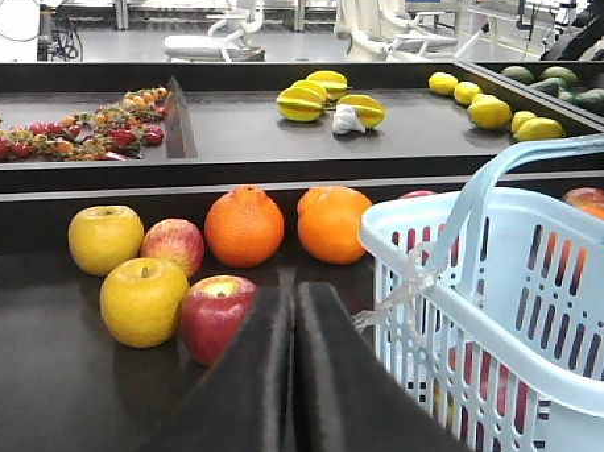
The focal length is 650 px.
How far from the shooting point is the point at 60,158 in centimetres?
107.1

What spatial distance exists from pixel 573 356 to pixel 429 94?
1.12 meters

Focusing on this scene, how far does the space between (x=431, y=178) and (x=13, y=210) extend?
0.53 meters

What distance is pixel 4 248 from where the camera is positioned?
77.8 centimetres

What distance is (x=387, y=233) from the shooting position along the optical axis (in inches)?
21.45

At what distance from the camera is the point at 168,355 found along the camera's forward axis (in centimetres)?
61.8

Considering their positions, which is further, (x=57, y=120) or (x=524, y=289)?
(x=57, y=120)

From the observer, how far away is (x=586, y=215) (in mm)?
565

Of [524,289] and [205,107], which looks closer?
[524,289]

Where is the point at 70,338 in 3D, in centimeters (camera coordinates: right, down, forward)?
(-22.0, 10.6, 63.6)

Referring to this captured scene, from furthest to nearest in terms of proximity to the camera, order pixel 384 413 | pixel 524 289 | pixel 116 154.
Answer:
pixel 116 154 > pixel 524 289 > pixel 384 413

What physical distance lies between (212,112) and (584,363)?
3.257ft

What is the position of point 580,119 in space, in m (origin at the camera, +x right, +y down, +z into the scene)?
(0.514, -0.198, 1.204)

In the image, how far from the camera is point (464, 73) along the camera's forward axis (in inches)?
62.71

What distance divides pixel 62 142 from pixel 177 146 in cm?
18.9

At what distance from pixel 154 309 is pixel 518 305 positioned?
34.0cm

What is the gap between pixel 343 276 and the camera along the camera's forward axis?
0.77 metres

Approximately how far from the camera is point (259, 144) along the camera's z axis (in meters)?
1.21

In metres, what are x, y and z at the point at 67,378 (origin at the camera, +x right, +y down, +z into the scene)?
(-0.202, 0.131, 0.581)

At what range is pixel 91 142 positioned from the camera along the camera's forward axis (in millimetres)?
1087

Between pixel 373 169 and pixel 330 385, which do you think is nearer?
pixel 330 385

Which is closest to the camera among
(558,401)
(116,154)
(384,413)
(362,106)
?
(384,413)

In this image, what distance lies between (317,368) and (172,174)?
826 mm
